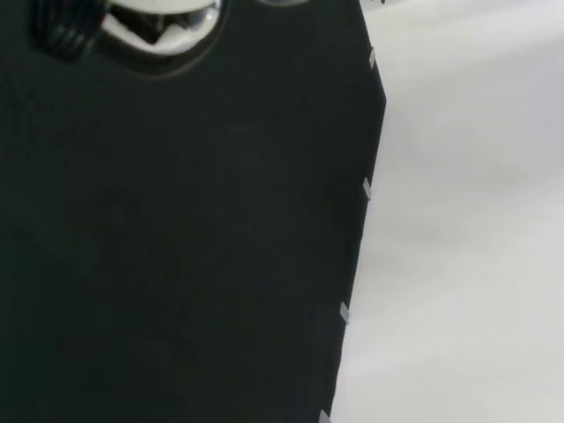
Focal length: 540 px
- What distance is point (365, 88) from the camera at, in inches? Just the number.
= 38.4
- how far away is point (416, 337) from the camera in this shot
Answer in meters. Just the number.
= 0.778
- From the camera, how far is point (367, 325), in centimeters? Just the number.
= 81.6
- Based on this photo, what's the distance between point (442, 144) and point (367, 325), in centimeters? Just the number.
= 35.9
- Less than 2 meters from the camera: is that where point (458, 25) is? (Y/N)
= Y
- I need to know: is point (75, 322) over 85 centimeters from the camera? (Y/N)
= N
